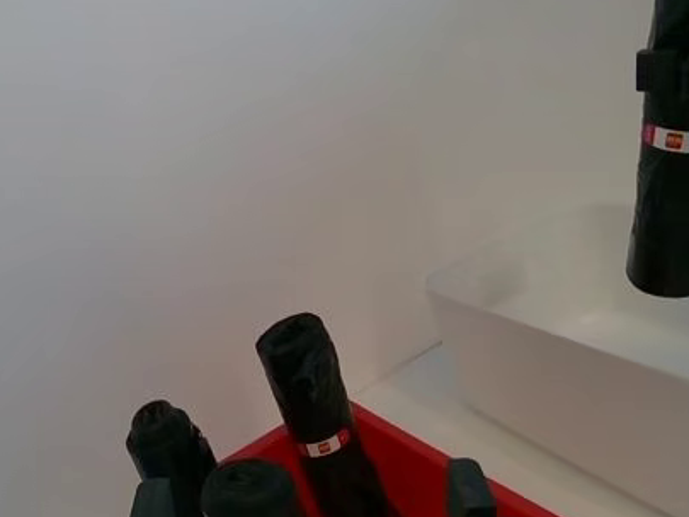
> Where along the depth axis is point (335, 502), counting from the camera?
The distance between the lens and point (335, 502) is 42.9cm.
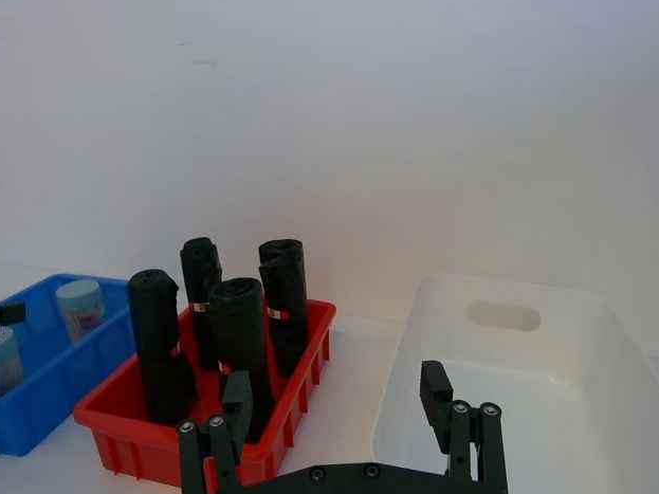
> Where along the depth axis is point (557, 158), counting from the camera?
The distance between the lens and point (557, 158) is 47.3cm.
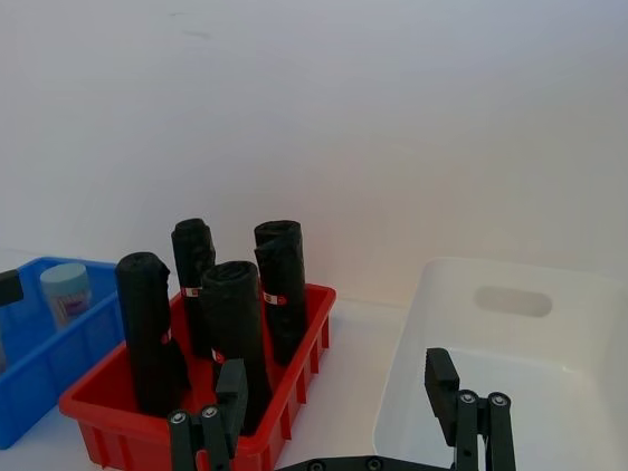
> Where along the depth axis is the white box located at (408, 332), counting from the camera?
The distance between the lens and the white box located at (408, 332) is 38.1cm.
